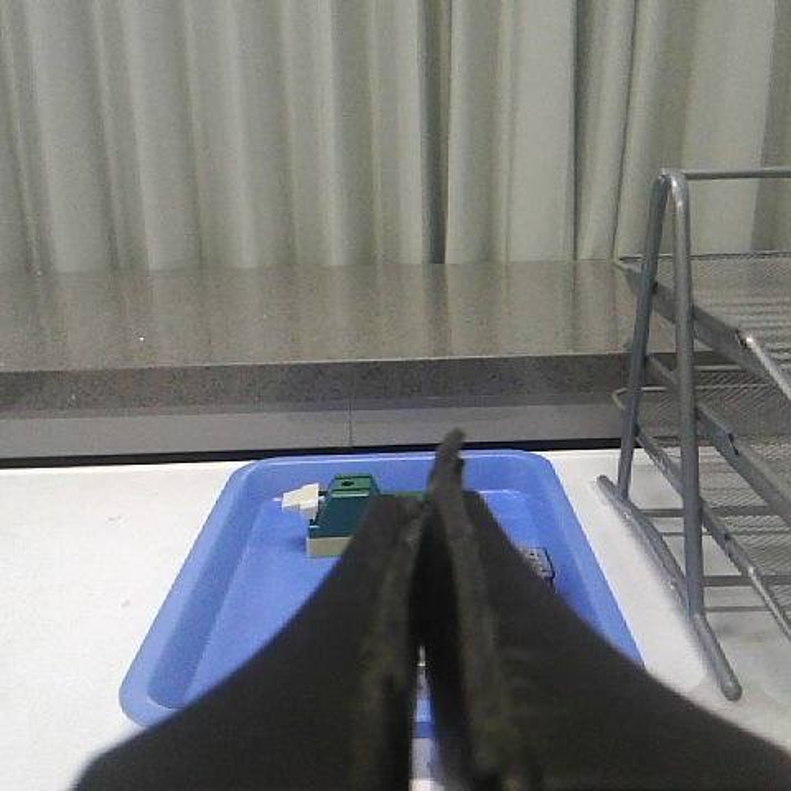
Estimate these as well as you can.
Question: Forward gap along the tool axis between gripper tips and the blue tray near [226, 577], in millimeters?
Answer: 352 mm.

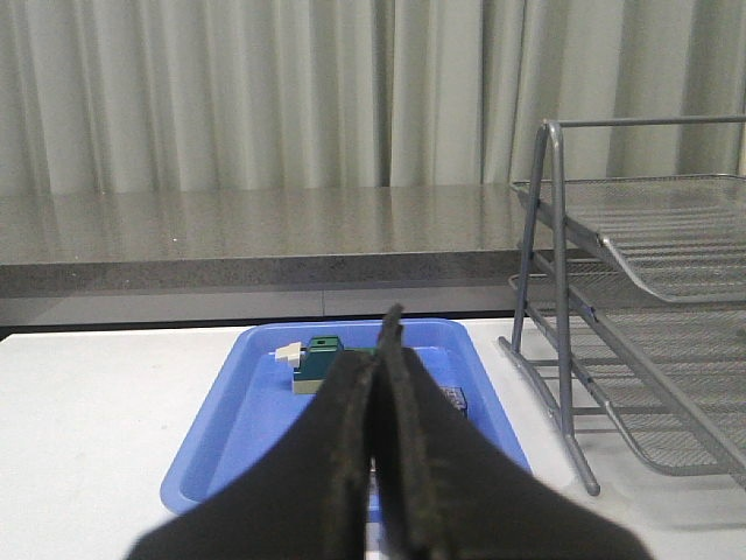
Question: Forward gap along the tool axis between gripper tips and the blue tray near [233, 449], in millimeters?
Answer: 297 mm.

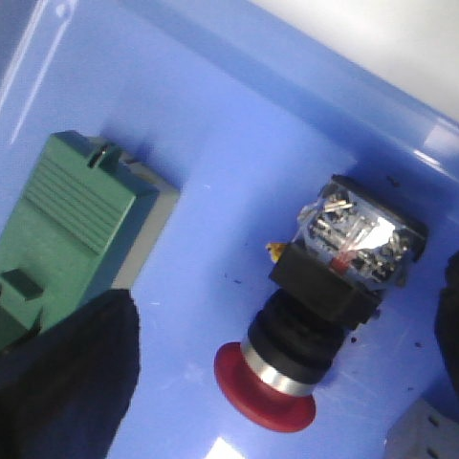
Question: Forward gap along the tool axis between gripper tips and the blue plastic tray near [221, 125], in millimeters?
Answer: 70 mm.

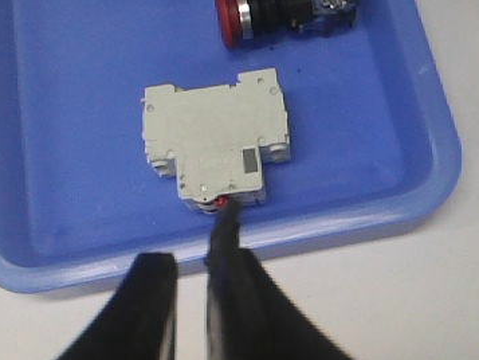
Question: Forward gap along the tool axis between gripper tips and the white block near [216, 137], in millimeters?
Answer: 219 mm.

